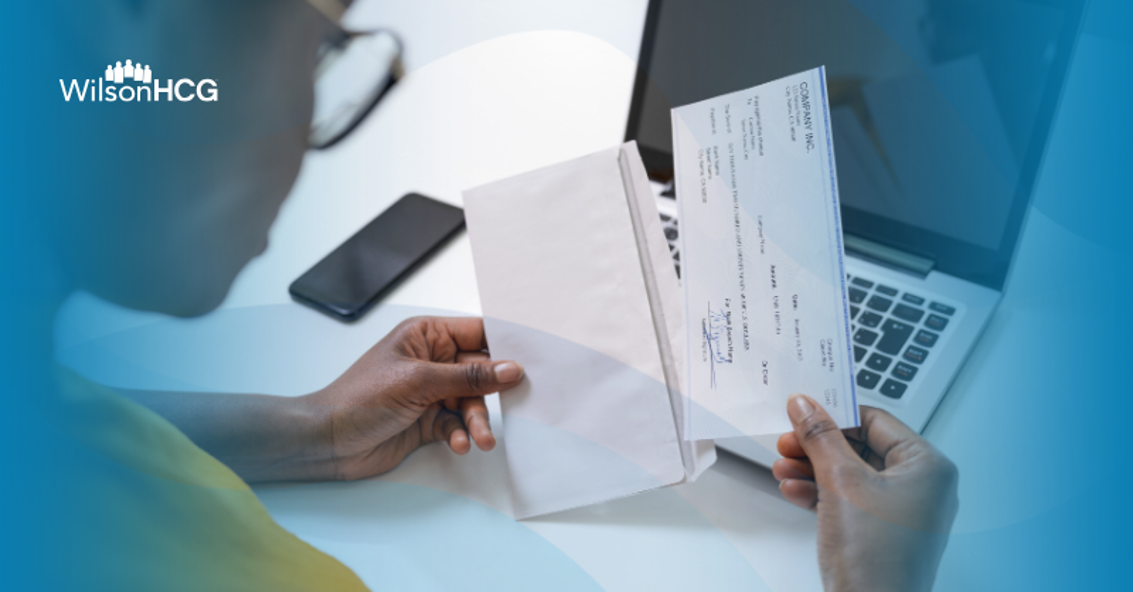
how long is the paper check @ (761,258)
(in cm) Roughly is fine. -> 19
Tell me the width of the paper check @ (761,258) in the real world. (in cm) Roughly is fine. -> 9
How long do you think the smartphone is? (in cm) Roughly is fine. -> 15
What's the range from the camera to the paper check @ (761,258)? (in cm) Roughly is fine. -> 45
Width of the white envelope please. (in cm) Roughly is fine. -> 12
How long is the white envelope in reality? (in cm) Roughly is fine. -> 21
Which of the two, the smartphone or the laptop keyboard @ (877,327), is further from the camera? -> smartphone
